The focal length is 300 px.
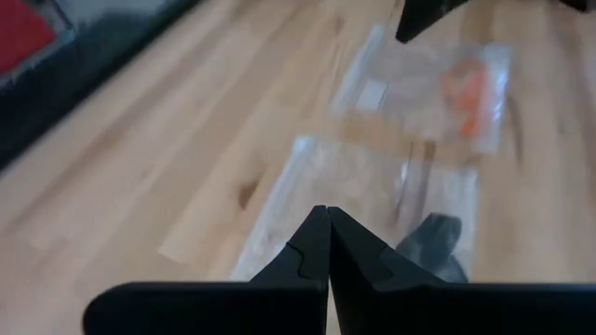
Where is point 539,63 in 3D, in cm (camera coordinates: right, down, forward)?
(26.4, -11.8, 32.9)

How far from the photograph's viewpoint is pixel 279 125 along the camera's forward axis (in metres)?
0.293

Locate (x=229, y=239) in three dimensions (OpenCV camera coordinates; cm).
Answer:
(-5.3, 5.2, 22.5)

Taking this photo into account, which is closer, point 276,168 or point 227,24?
point 276,168

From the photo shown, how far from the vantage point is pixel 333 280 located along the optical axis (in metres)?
0.086

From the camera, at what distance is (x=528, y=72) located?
322mm

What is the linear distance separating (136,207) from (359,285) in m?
0.233

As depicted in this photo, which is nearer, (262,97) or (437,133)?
(437,133)

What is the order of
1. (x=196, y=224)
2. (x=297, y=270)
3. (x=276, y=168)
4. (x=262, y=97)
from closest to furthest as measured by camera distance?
(x=297, y=270) → (x=196, y=224) → (x=276, y=168) → (x=262, y=97)

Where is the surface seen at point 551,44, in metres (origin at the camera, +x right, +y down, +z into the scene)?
(0.293, -0.147, 0.348)

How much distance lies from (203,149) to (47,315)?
162mm

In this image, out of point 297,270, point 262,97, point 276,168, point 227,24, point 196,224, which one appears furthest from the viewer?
point 227,24

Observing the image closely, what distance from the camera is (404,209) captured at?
0.235m

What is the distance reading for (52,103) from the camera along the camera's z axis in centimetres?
30.6

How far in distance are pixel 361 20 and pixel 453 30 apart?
0.114 metres

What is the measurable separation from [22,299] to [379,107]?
32.5 cm

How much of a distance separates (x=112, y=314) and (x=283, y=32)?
40.4 centimetres

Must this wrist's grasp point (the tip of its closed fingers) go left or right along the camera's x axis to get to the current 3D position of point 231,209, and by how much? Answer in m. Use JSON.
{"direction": "left", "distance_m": 0.065}

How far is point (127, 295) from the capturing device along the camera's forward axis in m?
0.034

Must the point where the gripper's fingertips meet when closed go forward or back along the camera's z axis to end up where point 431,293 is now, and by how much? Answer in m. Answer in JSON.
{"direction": "back", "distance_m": 0.072}

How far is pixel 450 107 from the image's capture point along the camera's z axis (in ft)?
0.976

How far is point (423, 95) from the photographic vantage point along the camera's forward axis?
309mm

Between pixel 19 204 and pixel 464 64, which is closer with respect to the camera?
pixel 19 204

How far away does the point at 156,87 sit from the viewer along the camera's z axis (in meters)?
0.335

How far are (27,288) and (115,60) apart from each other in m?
0.258

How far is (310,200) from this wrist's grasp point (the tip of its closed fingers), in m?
0.133

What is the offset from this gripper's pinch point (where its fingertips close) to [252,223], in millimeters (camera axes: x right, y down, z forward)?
(-47, 22, 122)
